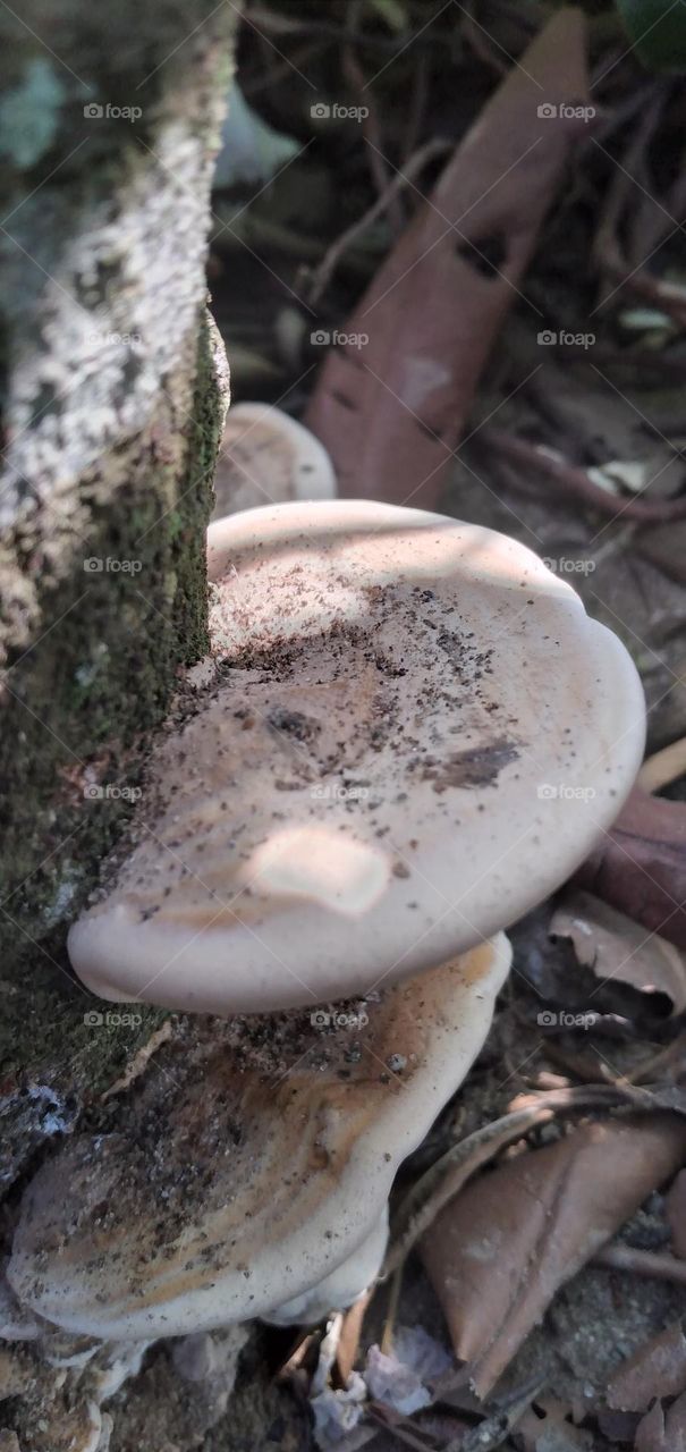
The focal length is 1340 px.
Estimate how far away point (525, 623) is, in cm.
25.1
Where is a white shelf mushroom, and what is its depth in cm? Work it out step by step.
Location: (365, 766)
Opposite edges: (104, 996), (557, 579)
Apparent size = √((557 - 104)² + (996 - 579)²) = 616 px
Actual size ≈ 10.5 cm
Distance = focal length × actual size / apparent size = 1340 × 10.5 / 616 = 22.8 cm
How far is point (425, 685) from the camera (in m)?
0.241
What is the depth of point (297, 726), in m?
0.233
